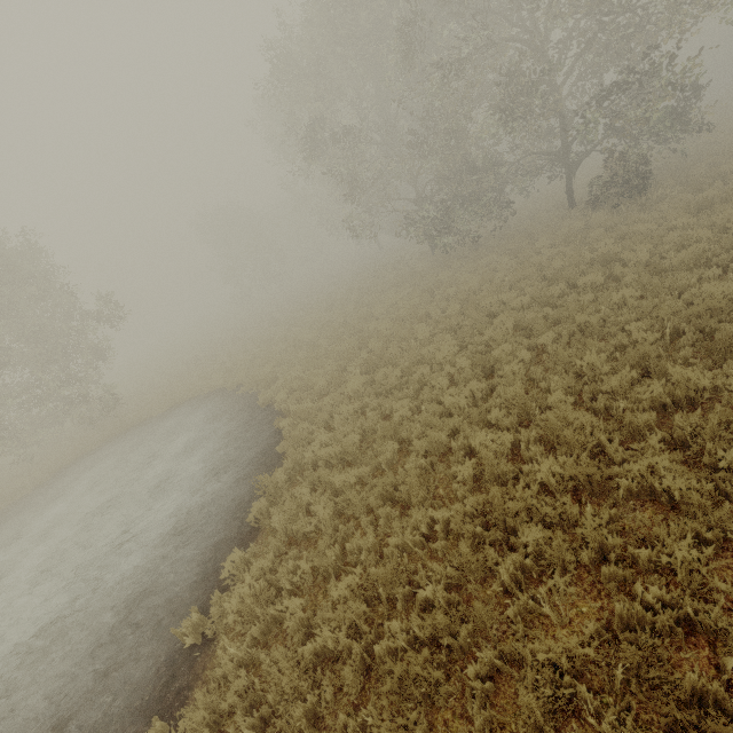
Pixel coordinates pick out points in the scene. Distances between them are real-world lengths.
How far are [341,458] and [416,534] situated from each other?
314 centimetres

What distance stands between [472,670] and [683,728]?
1752 mm

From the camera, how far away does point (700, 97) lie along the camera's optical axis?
17.5 m

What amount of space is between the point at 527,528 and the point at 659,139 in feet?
71.2

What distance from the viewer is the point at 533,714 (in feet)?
10.9

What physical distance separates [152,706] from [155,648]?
1034 mm

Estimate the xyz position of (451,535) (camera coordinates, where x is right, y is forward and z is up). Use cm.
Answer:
(133, 571, -263)

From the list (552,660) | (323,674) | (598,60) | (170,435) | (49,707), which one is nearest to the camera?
(552,660)

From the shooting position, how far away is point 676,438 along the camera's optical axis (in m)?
5.30

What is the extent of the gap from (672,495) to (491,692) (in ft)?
10.8

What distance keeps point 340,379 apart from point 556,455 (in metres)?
7.21

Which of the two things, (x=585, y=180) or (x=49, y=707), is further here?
(x=585, y=180)

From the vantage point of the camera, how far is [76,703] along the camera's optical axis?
232 inches

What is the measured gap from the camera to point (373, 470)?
7867 millimetres

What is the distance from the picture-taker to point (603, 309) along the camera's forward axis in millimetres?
9234

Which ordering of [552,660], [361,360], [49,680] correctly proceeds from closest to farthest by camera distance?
[552,660]
[49,680]
[361,360]

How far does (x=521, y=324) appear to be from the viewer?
1065cm

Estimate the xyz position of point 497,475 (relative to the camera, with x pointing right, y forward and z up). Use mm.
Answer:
(2182, 6098, -1820)

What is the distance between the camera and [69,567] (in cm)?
984

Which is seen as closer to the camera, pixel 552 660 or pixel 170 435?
pixel 552 660

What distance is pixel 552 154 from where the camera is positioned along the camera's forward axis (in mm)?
19188

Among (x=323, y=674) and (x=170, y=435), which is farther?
(x=170, y=435)

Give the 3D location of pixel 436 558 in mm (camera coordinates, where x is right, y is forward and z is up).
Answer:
(1051, 5469, -2863)
